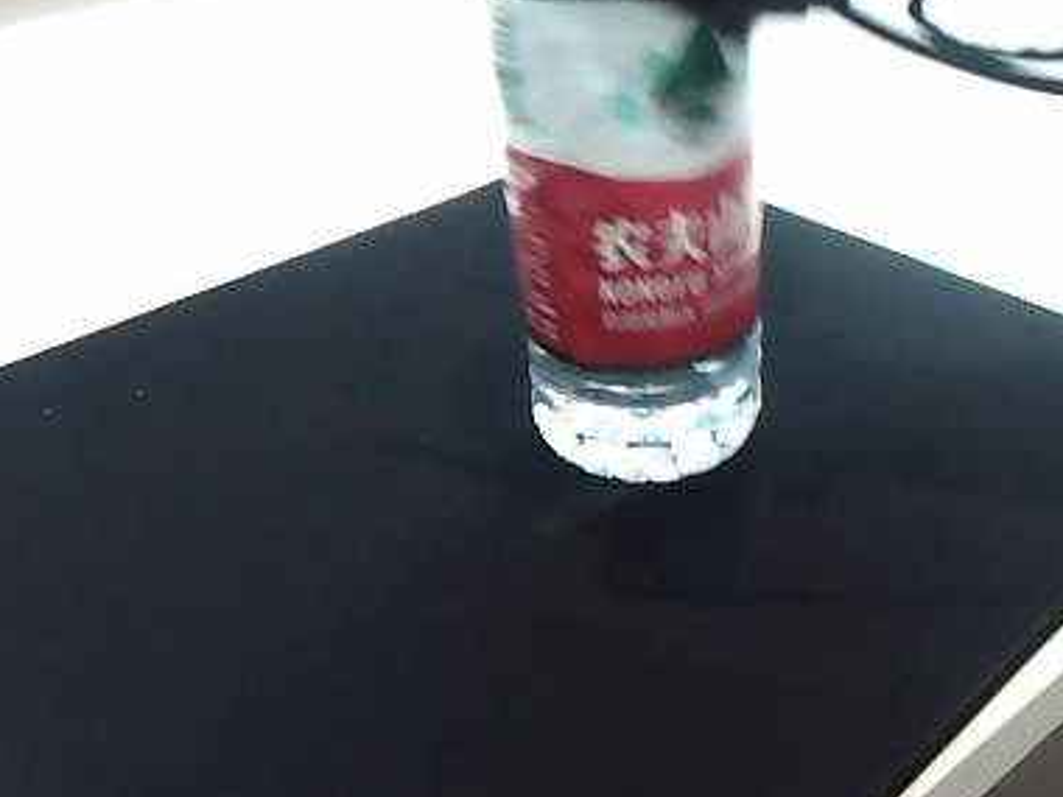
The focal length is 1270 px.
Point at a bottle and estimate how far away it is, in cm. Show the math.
Pixel: (636, 222)
Edges: (506, 193), (748, 165)
Apparent span = √((748 − 506)² + (193 − 165)²) = 244 px
Real span ≈ 5.6 cm
Distance = focal length × real span / apparent span = 1270 × 5.6 / 244 = 29.1 cm
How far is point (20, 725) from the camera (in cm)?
26.8
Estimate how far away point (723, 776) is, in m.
0.265
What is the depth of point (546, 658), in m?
0.290
